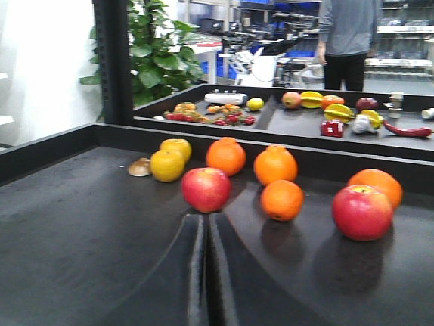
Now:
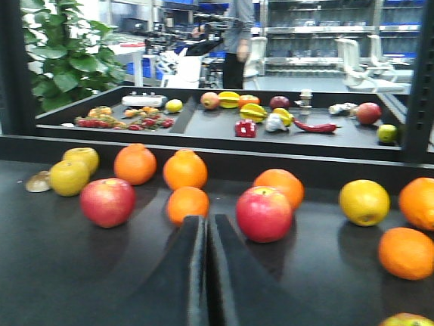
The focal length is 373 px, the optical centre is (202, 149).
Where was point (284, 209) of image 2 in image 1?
[385, 208]
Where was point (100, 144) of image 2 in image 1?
[192, 136]
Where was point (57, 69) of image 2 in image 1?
[142, 66]
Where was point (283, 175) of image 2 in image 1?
[382, 175]
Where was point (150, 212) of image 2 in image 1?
[242, 202]
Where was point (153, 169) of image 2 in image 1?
[242, 163]
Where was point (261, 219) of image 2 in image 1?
[361, 217]
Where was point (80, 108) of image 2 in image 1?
[168, 103]
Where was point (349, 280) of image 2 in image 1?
out of view
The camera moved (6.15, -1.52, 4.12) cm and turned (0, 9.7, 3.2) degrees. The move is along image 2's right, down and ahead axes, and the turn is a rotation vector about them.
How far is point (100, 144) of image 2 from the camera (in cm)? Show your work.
Match in image 1: (192, 136)
Lens distortion: small
Corrected for the turn = (192, 136) rotated by (0, -9.7, -3.2) degrees = (127, 138)
Disparity in x = 127 − 100 = 27 px
Pixels from centre = 127 − 202 = -75 px
Depth = (focal length × move right − pixels from centre × move ahead) / disparity = (373 × 6.15 − (-75) × 4.12) / 27 = (2293.95 − (-309)) / 27 = 2602.95 / 27 = 96.4 cm
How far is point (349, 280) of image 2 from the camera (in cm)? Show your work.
Match in image 1: out of view, so can't triangulate
Estimated depth ≈ 55.4 cm
